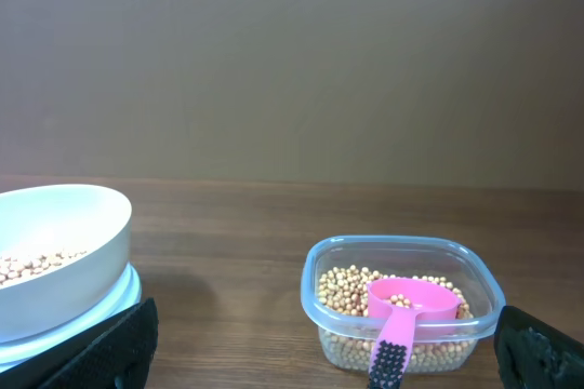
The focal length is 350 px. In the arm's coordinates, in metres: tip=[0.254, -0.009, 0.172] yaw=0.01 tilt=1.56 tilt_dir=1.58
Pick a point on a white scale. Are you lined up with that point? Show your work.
White scale: pixel (8, 354)
Where the gripper would land if it went straight down: below the image
Gap right in the image: about -0.227 m
Gap up in the image: about 0.107 m
Image right, in the arm's axes = (cos(yaw), sin(yaw)) = (cos(0.01), sin(0.01)) = (1.000, 0.010)
Image up, in the arm's axes = (-sin(yaw), cos(yaw)) = (-0.010, 1.000)
Move = gap right * image right + gap up * image up = -0.227 * (1.000, 0.010) + 0.107 * (-0.010, 1.000) = (-0.228, 0.105) m
Goal = tip + move = (0.254, -0.009) + (-0.228, 0.105) = (0.026, 0.096) m
Length of the move = sqrt((-0.228)^2 + 0.105^2) = 0.251 m
Lined up (within 0.02 m)? 0.251 >= 0.02, so no
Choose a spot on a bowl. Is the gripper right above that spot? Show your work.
Bowl: pixel (75, 215)
Where the gripper would land if it went straight down: below the image
Gap right in the image: about -0.255 m
Gap up in the image: about 0.239 m
Image right, in the arm's axes = (cos(yaw), sin(yaw)) = (cos(0.01), sin(0.01)) = (1.000, 0.010)
Image up, in the arm's axes = (-sin(yaw), cos(yaw)) = (-0.010, 1.000)
Move = gap right * image right + gap up * image up = -0.255 * (1.000, 0.010) + 0.239 * (-0.010, 1.000) = (-0.257, 0.236) m
Goal = tip + move = (0.254, -0.009) + (-0.257, 0.236) = (-0.003, 0.227) m
Length of the move = sqrt((-0.257)^2 + 0.236^2) = 0.349 m
Lined up (within 0.02 m)? 0.349 >= 0.02, so no
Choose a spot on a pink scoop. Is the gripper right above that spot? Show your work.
Pink scoop: pixel (423, 293)
Where the gripper would land if it went straight down: below the image
Gap right in the image: about 0.093 m
Gap up in the image: about 0.180 m
Image right, in the arm's axes = (cos(yaw), sin(yaw)) = (cos(0.01), sin(0.01)) = (1.000, 0.010)
Image up, in the arm's axes = (-sin(yaw), cos(yaw)) = (-0.010, 1.000)
Move = gap right * image right + gap up * image up = 0.093 * (1.000, 0.010) + 0.180 * (-0.010, 1.000) = (0.091, 0.181) m
Goal = tip + move = (0.254, -0.009) + (0.091, 0.181) = (0.345, 0.172) m
Length of the move = sqrt(0.091^2 + 0.181^2) = 0.203 m
Lined up (within 0.02 m)? 0.203 >= 0.02, so no
